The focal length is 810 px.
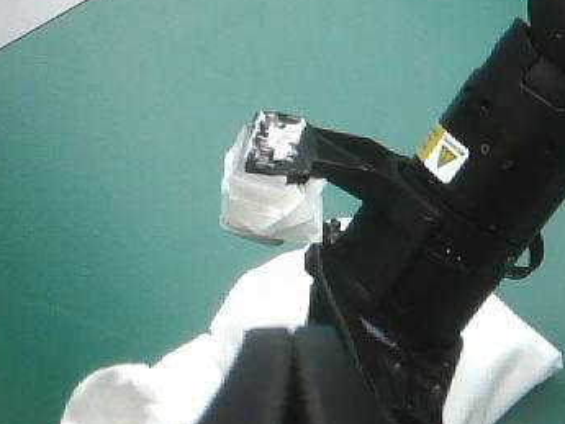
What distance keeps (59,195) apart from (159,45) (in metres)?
0.142

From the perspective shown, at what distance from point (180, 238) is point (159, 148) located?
0.249ft

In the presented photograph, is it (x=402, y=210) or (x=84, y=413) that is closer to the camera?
(x=402, y=210)

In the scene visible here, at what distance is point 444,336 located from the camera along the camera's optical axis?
1.129ft

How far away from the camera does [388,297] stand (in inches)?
13.24

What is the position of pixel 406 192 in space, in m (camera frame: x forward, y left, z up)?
(0.334, -0.051, 0.008)

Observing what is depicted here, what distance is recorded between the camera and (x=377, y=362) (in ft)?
1.066

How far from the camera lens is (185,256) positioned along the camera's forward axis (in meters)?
0.535

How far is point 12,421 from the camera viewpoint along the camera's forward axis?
502 millimetres

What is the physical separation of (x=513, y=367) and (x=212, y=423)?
402mm

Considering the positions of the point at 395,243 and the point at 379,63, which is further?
the point at 379,63

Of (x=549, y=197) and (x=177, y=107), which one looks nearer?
(x=549, y=197)

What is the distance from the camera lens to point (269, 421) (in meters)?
0.090

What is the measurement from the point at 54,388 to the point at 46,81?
0.243 meters

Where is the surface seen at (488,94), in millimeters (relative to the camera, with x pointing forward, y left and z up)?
(324, -83, 48)

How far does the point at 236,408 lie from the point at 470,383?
0.388 m

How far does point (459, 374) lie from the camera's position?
1.509ft

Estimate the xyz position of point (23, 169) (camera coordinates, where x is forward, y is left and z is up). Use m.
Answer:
(0.586, 0.186, 0.031)

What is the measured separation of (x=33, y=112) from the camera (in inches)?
24.01

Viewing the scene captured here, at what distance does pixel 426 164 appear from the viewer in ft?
1.112
